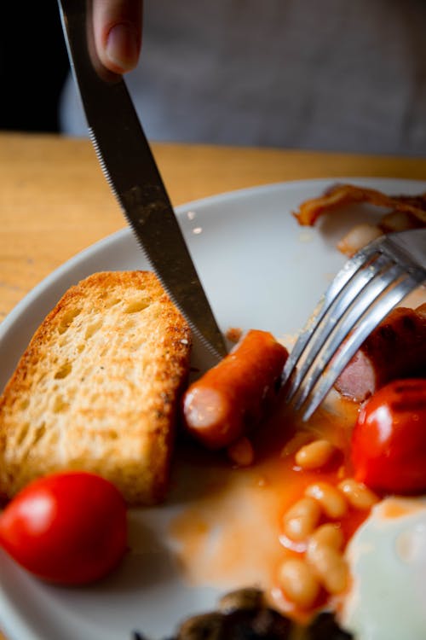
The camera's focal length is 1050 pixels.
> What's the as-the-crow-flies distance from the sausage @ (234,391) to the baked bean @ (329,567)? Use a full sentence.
Measured point to point, the sausage @ (234,391) and the baked bean @ (329,567) are 0.062 meters apart.
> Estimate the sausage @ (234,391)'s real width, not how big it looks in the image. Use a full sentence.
Side to side, the width of the sausage @ (234,391) is about 0.021 meters.
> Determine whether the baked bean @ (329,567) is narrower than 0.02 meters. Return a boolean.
true
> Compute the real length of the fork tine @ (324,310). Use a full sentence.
Measured along its longest side, the fork tine @ (324,310) is about 0.055 meters.
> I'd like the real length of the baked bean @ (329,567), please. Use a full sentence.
The maximum extent of the baked bean @ (329,567) is roughly 0.014 meters.
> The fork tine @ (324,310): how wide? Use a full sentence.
The fork tine @ (324,310) has a width of 0.004 meters.
